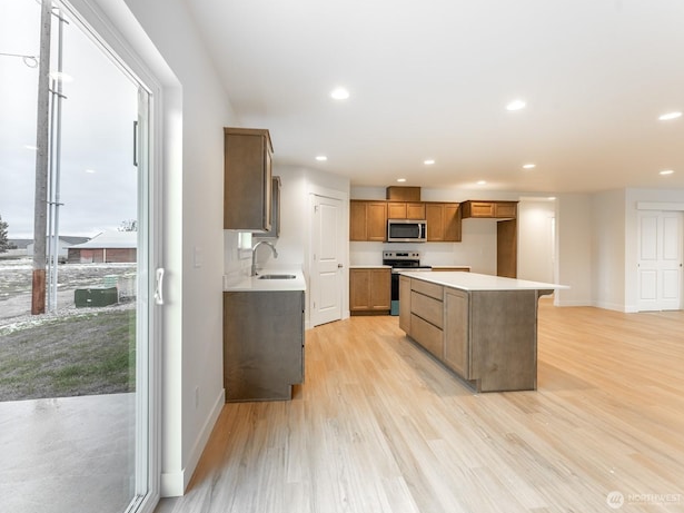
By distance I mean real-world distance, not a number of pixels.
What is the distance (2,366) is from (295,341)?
6.21 ft

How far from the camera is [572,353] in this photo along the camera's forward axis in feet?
12.5

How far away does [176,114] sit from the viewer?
1584 mm

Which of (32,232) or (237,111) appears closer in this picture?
(32,232)

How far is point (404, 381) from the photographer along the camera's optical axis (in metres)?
3.00

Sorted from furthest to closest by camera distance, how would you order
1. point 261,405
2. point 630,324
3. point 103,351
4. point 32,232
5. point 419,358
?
point 630,324 → point 419,358 → point 261,405 → point 103,351 → point 32,232

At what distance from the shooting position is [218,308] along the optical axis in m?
2.36

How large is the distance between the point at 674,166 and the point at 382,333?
4830 millimetres

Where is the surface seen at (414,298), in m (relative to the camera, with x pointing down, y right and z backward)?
(0.52, 0.89, -4.05)

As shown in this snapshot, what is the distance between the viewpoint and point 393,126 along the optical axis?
131 inches

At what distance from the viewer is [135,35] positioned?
1.22 m

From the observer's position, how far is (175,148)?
1574 millimetres

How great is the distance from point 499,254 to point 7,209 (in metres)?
7.35

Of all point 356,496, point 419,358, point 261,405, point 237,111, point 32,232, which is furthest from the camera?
point 419,358

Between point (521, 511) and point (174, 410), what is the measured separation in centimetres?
167

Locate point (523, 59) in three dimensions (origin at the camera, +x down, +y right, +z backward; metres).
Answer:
(-1.28, 1.18, -2.13)

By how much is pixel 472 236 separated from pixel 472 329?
4532 mm

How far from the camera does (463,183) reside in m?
6.11

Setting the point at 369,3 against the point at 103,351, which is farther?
the point at 369,3

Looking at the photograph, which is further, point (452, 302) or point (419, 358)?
point (419, 358)

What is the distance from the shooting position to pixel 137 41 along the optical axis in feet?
4.12

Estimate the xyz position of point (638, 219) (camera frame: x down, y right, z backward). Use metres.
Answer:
(-0.71, 5.73, -6.38)

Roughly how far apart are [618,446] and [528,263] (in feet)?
23.8
